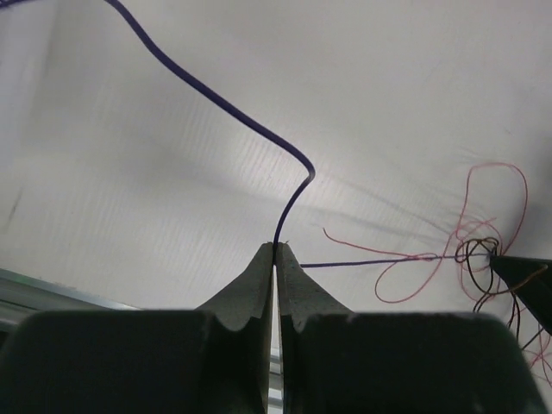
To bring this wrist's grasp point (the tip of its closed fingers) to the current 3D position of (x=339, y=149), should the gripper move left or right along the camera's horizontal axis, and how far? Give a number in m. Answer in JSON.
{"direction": "right", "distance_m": 0.061}

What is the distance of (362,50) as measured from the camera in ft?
0.844

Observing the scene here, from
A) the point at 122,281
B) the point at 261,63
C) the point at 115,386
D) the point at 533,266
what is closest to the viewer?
the point at 115,386

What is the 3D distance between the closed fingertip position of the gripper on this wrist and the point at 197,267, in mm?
144

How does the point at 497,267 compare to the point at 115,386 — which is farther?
the point at 497,267

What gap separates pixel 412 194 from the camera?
293mm

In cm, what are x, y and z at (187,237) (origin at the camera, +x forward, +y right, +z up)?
(27.2, -6.5, -1.6)

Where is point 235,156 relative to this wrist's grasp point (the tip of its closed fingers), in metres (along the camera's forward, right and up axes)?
(0.112, -0.024, 0.065)

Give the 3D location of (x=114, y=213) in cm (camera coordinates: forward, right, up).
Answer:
(25.8, -11.8, 0.3)

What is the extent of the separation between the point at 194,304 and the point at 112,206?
0.105m

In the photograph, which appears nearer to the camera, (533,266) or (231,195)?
(231,195)

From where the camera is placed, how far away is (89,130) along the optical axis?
0.792 feet

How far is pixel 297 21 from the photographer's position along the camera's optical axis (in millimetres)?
245

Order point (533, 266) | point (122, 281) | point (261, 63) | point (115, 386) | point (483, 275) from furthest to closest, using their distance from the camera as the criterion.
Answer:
point (483, 275)
point (533, 266)
point (122, 281)
point (261, 63)
point (115, 386)

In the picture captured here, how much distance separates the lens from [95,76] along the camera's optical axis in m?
0.234

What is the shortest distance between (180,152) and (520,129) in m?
0.304

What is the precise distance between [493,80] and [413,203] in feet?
0.418

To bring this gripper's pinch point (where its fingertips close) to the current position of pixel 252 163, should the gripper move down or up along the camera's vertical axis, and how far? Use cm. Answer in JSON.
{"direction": "up", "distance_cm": 6.0}

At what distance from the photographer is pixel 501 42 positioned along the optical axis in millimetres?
273

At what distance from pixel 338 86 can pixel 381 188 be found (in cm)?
9.4

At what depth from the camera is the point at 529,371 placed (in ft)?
0.088

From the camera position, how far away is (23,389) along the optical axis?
2.8 centimetres

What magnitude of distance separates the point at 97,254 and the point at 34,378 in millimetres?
263

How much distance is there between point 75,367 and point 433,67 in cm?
31.8

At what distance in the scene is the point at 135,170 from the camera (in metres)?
0.253

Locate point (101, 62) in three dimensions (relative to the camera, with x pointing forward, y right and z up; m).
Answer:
(0.232, -0.116, 0.110)
